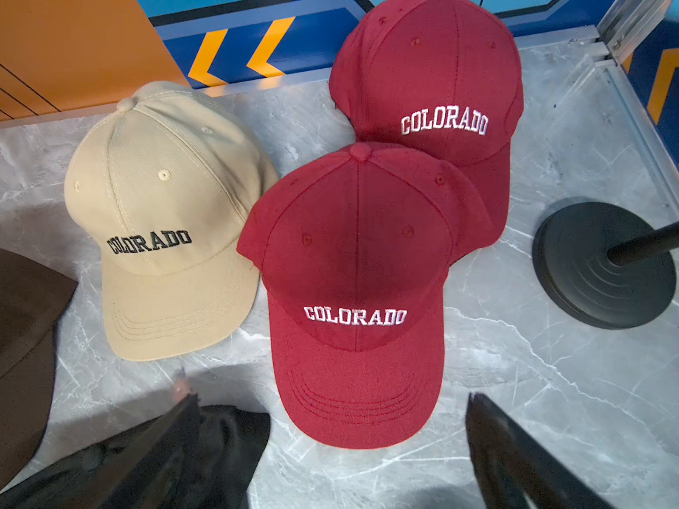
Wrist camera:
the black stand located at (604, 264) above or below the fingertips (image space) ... above
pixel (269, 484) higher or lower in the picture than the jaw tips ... lower
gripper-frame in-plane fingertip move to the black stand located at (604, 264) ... 245 millimetres to the right, 40 millimetres down
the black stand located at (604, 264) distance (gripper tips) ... 298 millimetres
